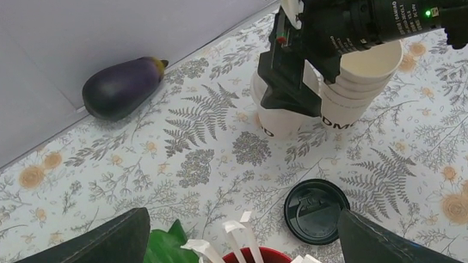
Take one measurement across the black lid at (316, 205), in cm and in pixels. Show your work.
True size ≈ 9.3 cm
Edge pixels: (302, 241), (327, 180)
Size in pixels = √((327 − 302)² + (241 − 180)²) = 66 px
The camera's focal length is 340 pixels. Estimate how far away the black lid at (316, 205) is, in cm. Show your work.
Depth = focal length × true size / size in pixels = 340 × 9.3 / 66 = 47.9 cm
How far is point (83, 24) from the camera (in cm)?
46.0
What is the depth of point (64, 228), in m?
0.502
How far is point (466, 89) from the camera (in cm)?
55.7
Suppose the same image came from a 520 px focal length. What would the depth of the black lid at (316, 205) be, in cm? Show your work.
Depth = focal length × true size / size in pixels = 520 × 9.3 / 66 = 73.3 cm
